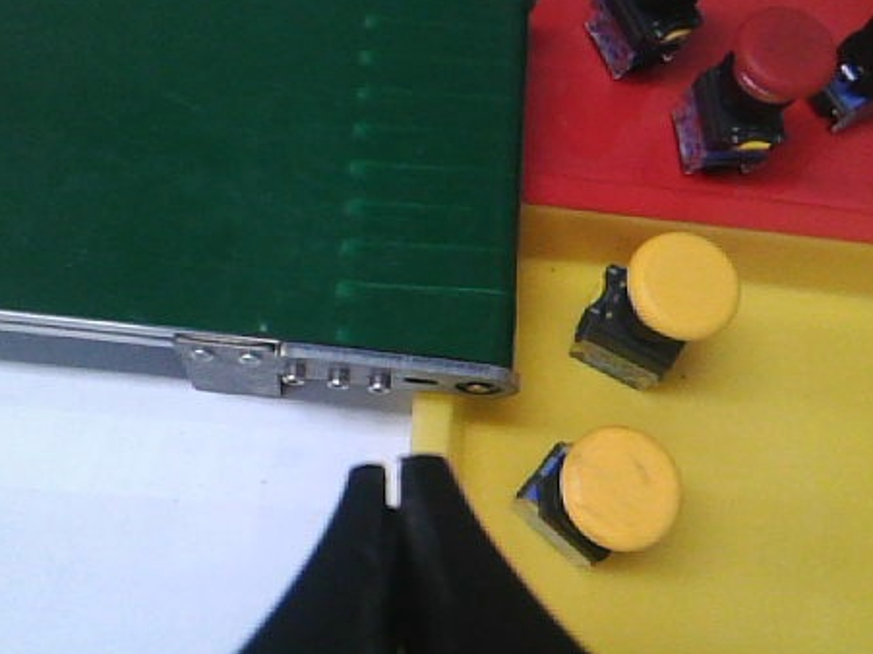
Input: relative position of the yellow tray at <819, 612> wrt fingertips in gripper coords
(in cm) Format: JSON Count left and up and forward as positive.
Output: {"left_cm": -15.6, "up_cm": -17.3, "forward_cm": 19.6}
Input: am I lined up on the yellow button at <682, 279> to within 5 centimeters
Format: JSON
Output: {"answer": false}
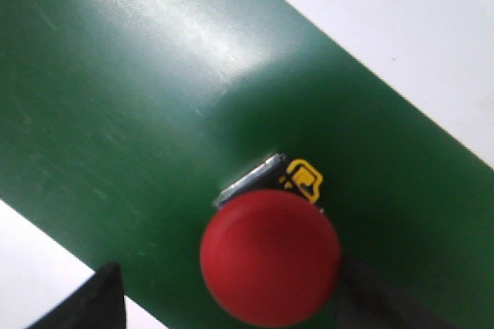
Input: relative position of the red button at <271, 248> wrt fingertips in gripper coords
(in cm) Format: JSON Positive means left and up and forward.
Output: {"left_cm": -1.0, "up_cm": 1.4, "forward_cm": 0.0}
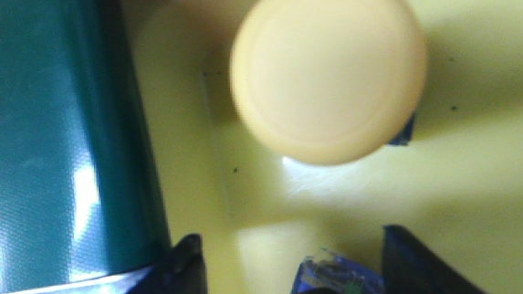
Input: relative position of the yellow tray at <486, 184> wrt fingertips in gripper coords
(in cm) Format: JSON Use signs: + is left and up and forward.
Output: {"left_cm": -6.2, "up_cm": 0.5, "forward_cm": 3.9}
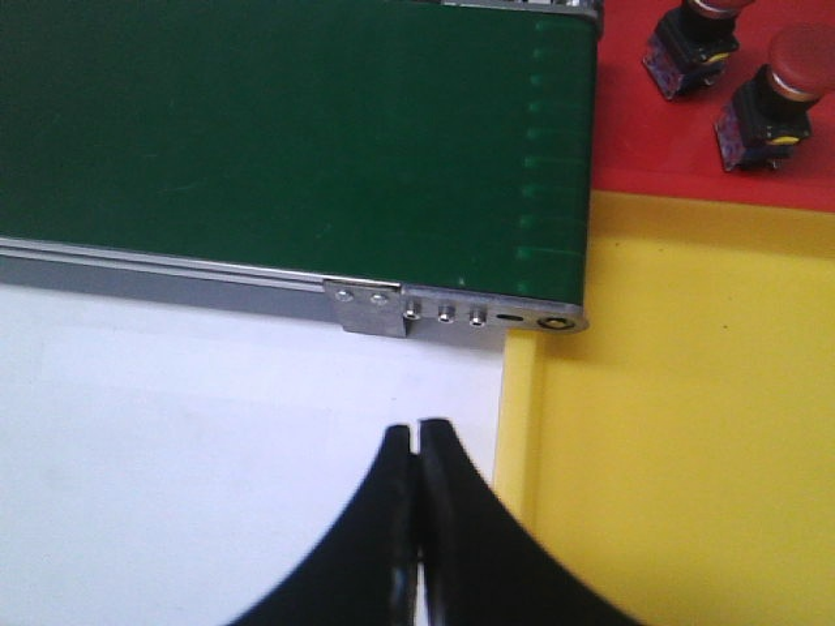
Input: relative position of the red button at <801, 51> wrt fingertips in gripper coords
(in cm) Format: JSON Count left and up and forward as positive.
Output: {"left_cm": -17.1, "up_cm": 7.3, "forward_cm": 21.6}
